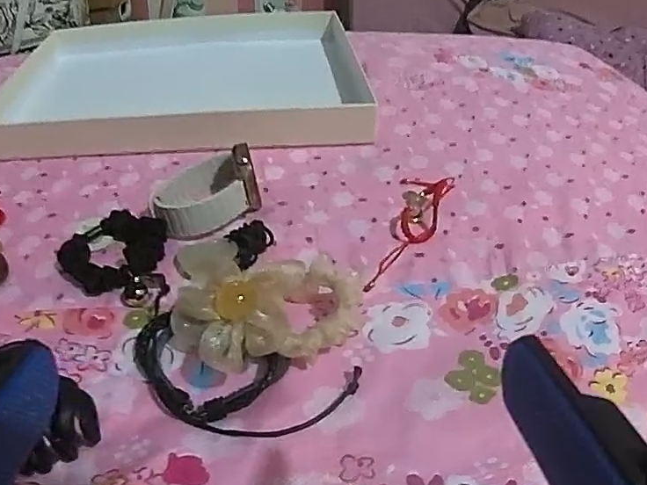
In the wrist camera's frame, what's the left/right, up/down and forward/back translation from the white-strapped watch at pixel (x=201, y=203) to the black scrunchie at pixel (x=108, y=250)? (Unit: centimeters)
Left 6 centimeters / down 3 centimeters / forward 1 centimeter.

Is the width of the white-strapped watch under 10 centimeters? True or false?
True.

